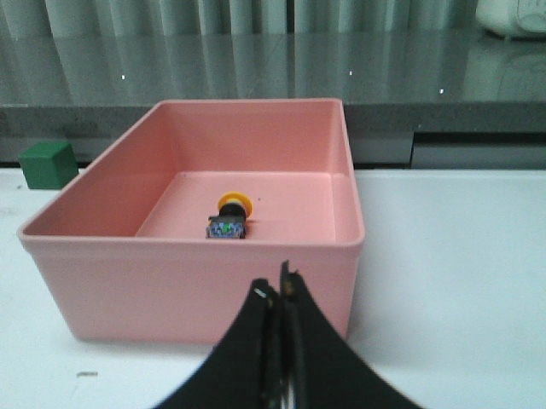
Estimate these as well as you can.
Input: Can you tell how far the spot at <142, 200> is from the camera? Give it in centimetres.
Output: 48.9
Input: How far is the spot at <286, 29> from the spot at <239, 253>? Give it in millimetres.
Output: 979
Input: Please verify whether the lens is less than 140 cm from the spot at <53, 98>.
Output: Yes.
